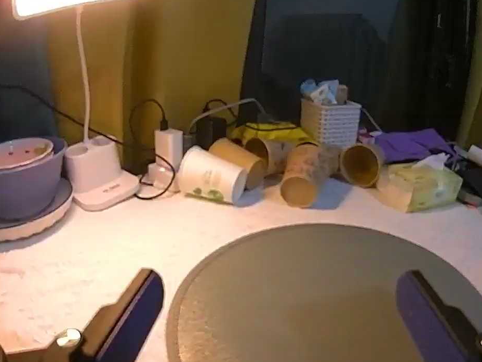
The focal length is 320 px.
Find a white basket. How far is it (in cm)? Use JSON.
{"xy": [330, 120], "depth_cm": 60.8}
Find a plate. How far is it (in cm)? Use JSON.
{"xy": [23, 228], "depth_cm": 28.9}
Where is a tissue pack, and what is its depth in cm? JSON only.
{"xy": [423, 185], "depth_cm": 44.5}
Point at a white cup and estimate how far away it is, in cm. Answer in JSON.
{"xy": [211, 179], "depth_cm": 43.2}
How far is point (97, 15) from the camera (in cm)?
34.1
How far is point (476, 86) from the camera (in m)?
0.970
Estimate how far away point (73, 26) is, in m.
0.327
